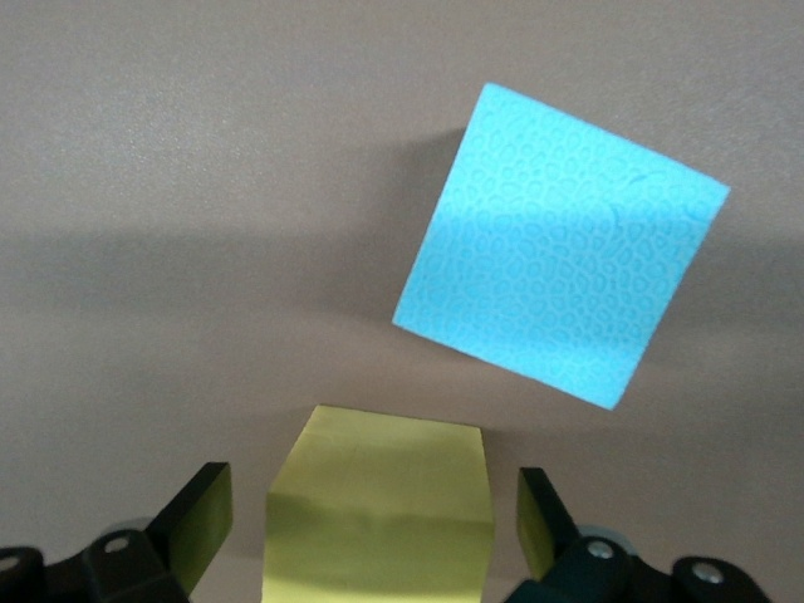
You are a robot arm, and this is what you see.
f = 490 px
### What is the depth value of the yellow block at (378,515)?
4.9 inches

